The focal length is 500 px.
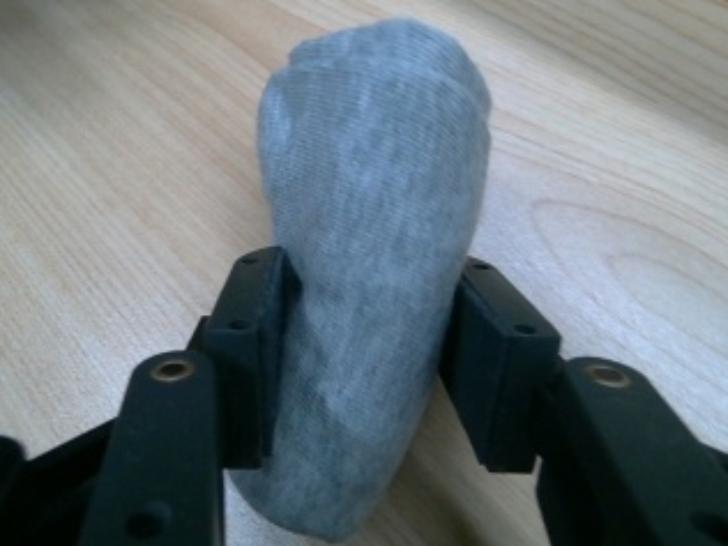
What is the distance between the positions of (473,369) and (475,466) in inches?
1.41

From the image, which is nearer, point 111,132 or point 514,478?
point 514,478

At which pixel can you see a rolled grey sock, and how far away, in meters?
(374, 206), 0.076 meters

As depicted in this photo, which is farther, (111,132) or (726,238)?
(111,132)

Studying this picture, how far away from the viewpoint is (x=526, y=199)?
0.129 meters

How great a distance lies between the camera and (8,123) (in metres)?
0.160

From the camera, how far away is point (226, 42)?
0.532ft

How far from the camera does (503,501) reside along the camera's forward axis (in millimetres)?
103

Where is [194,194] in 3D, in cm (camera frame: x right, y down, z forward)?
(-4.9, -2.2, 14.0)

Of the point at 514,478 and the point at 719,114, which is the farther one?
the point at 719,114

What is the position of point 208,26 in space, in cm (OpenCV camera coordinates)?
(-5.3, -8.4, 16.6)

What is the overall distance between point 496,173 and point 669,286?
0.153ft

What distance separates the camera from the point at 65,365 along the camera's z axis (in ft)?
0.405

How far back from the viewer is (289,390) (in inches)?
3.17

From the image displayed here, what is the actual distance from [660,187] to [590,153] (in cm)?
1.8

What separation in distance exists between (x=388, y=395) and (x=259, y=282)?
0.028m

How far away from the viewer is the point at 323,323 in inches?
3.21

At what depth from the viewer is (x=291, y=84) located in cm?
8.3
